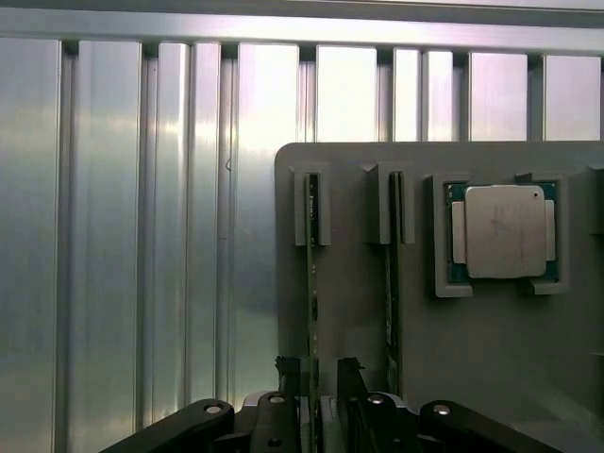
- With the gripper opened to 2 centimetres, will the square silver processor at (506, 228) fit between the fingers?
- no
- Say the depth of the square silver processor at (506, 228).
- around 16.9 centimetres
